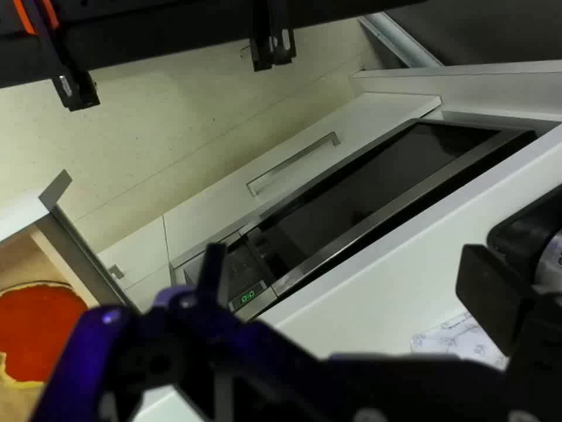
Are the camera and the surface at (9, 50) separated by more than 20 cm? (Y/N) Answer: Y.
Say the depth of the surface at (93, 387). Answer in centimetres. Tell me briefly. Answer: Relative to the camera, the surface at (93, 387) sits at a depth of 8.3 cm.
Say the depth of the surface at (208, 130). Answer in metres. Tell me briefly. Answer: From where the picture was taken, the surface at (208, 130) is about 1.311 m away.
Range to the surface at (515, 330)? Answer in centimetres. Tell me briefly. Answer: The surface at (515, 330) has a depth from the camera of 13.0 cm.
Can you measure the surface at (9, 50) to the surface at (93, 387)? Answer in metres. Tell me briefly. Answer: The distance from the surface at (9, 50) to the surface at (93, 387) is 0.404 m.
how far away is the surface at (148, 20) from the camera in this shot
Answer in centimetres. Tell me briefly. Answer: The distance between the lens and the surface at (148, 20) is 40.4 cm.
